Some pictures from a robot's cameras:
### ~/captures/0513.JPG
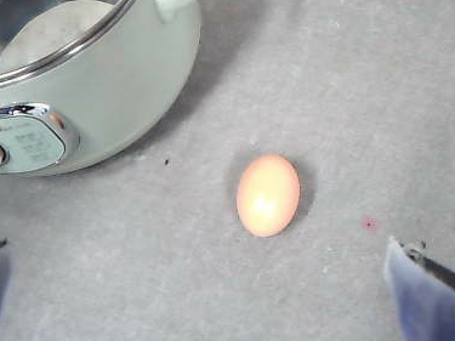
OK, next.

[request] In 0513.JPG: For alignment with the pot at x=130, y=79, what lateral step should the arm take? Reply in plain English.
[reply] Approximately 5.3 centimetres left.
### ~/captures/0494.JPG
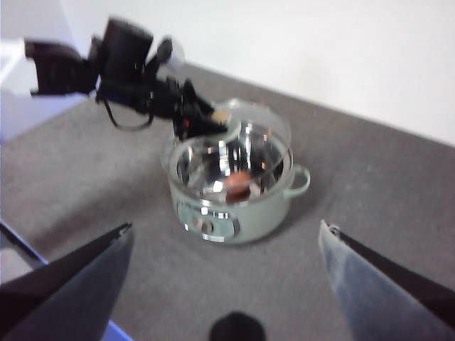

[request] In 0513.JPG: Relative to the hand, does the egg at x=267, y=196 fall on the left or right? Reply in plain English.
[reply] It's right for the egg at x=267, y=196.
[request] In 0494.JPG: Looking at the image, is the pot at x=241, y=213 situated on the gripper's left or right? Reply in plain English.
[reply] Confirmed: right.
